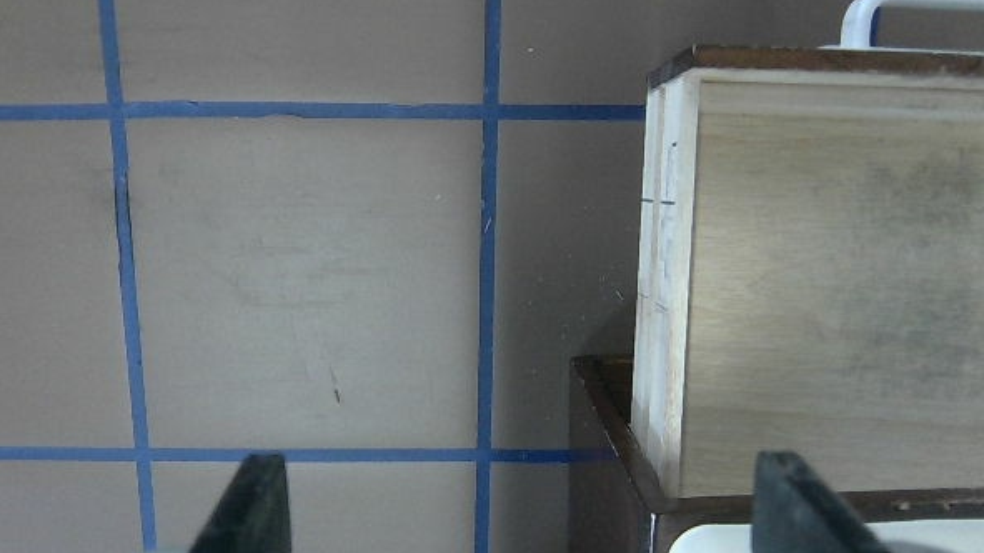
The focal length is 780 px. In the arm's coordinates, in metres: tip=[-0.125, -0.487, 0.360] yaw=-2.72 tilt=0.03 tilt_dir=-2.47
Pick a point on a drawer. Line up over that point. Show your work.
Drawer: pixel (820, 288)
Spot straight below the gripper: (479, 223)
Offset right in the image ≈ 0.171 m
Offset up in the image ≈ -0.020 m
Image right, in the arm's axes = (cos(yaw), sin(yaw)) = (cos(-2.72), sin(-2.72)) = (-0.912, -0.409)
Image up, in the arm's axes = (-sin(yaw), cos(yaw)) = (0.409, -0.912)
Move = offset right · image right + offset up · image up = 0.171 · (-0.912, -0.409) + (-0.020) · (0.409, -0.912) = (-0.164, -0.052) m
Goal = tip + move = (-0.125, -0.487) + (-0.164, -0.052) = (-0.289, -0.539) m
Distance to move = √((-0.164)² + (-0.052)²) = 0.172 m
Lined up to begin with (within 0.02 m)? 0.172 ≥ 0.02, so no
